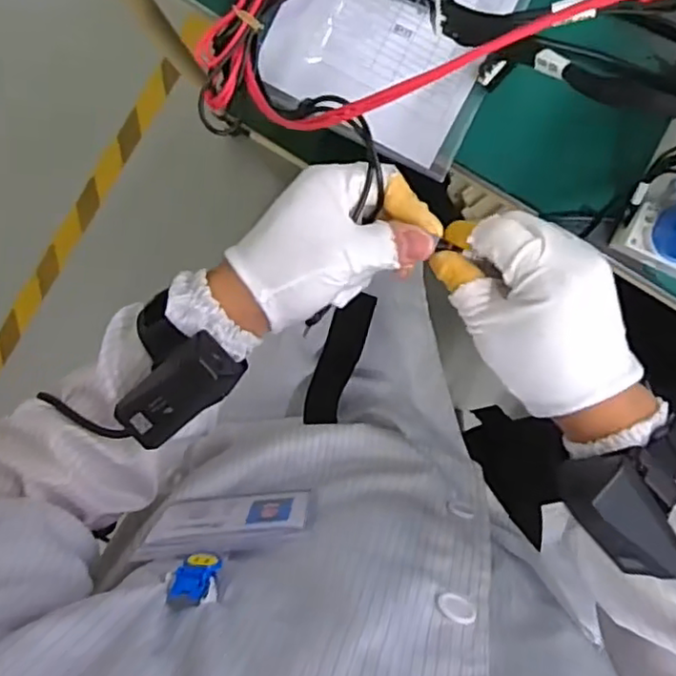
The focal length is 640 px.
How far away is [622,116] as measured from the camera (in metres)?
0.477

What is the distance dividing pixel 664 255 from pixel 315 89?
10.88 inches

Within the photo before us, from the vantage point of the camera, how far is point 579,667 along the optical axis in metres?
0.314

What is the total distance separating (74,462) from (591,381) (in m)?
0.287

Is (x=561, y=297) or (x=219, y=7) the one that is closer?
(x=561, y=297)

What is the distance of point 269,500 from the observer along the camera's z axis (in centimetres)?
39.2

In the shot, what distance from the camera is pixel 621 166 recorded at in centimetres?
48.2

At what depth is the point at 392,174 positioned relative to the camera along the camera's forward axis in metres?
0.357

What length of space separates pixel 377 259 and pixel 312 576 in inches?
6.60

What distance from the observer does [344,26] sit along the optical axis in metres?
0.460

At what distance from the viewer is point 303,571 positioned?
0.315 meters

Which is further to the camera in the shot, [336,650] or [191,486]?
[191,486]

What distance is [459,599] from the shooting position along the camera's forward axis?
0.336 metres

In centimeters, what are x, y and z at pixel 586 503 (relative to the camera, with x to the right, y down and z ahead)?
(11.4, 7.6, 29.4)

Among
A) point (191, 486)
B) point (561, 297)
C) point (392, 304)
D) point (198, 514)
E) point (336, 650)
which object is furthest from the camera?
point (392, 304)

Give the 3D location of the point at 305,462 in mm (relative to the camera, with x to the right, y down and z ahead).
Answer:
(-23, 89, 451)

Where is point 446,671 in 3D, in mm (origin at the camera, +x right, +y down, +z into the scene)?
(48, 147, 280)

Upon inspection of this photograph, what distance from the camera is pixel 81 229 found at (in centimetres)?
124.1

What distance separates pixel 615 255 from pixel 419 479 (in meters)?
0.223

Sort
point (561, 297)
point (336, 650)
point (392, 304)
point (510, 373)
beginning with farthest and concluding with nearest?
1. point (392, 304)
2. point (510, 373)
3. point (561, 297)
4. point (336, 650)

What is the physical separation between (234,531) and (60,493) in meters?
0.103

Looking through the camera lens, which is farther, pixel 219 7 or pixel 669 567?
pixel 219 7

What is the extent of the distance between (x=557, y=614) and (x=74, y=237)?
1138mm
